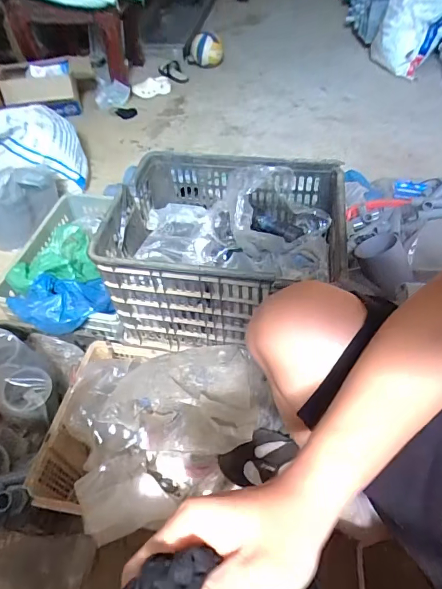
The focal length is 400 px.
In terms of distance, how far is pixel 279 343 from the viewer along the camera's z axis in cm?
40.2

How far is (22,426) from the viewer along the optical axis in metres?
0.945

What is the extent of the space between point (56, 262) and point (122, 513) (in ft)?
2.068

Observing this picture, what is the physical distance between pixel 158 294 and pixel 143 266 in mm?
77

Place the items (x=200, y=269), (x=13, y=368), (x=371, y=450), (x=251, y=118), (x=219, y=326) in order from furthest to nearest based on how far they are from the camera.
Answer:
(x=251, y=118)
(x=13, y=368)
(x=219, y=326)
(x=200, y=269)
(x=371, y=450)

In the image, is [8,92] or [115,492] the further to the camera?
[8,92]

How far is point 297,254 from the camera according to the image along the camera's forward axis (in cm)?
84.0

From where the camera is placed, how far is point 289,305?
420 millimetres

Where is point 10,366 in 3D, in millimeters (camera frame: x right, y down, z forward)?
(-458, 156, 873)

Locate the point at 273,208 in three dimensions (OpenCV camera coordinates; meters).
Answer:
(0.118, -0.196, 0.908)

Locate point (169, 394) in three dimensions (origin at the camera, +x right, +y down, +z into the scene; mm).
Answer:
(-92, 178, 712)

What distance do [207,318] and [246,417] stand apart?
0.652 ft

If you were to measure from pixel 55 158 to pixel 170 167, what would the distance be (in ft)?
3.167

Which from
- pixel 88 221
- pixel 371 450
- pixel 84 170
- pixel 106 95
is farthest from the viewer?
pixel 106 95

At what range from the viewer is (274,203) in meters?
0.894

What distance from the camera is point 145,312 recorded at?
798 millimetres

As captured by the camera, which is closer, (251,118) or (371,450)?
(371,450)

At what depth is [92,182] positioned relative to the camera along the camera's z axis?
1804 mm

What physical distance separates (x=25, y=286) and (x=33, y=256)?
166mm

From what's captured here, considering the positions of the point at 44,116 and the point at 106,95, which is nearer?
the point at 44,116

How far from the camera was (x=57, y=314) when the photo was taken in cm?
93.1

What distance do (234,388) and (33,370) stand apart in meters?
0.467

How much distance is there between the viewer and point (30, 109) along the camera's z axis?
172.9 cm
